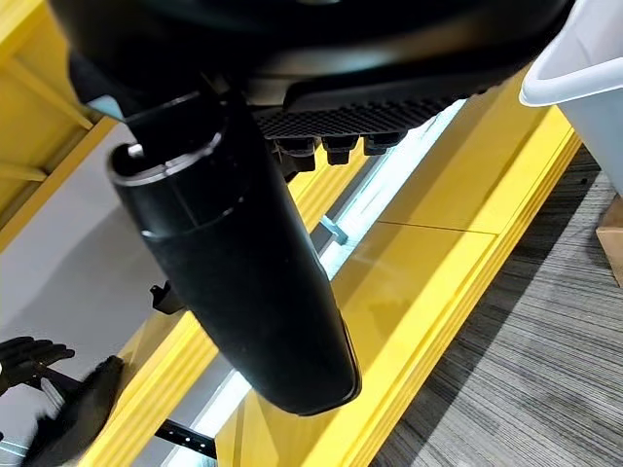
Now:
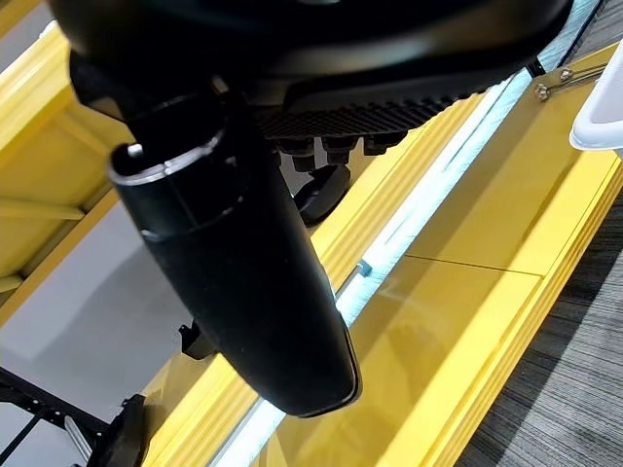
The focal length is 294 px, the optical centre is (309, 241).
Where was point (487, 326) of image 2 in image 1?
[444, 281]
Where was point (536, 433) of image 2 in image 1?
[486, 377]
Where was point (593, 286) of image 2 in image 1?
[546, 246]
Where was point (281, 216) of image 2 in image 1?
on the gripper
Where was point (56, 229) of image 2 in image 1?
[18, 191]
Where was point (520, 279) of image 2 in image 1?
[477, 239]
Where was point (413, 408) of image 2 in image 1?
[376, 355]
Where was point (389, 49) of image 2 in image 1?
on the gripper
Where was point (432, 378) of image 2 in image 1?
[394, 329]
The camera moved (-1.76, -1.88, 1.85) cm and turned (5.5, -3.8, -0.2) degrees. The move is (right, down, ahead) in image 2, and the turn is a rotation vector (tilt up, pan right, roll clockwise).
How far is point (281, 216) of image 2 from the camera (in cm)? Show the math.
In image 1: it moves with the camera, so can't triangulate
Depth ≈ 6.5 cm
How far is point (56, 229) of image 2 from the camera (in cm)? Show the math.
In image 1: (18, 191)
Lens distortion: small
Corrected for the turn = (18, 191) rotated by (-5.5, 3.8, 0.2) degrees = (57, 221)
Disparity in y = 221 - 229 = -8 px, too small to triangulate
Depth ≈ 64.4 cm
